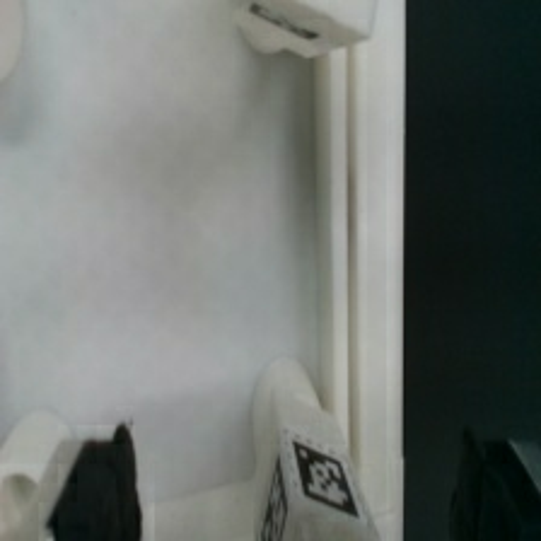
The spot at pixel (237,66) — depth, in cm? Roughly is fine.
17 cm.

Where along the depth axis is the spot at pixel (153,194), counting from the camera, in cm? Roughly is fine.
17 cm.

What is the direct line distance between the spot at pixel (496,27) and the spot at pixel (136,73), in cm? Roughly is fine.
17 cm.

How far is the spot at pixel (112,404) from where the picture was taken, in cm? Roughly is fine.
18 cm.

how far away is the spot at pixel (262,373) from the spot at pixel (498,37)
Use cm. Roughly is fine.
15 cm.

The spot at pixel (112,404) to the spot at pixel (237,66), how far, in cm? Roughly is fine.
11 cm.

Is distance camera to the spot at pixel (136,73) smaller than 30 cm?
Yep.

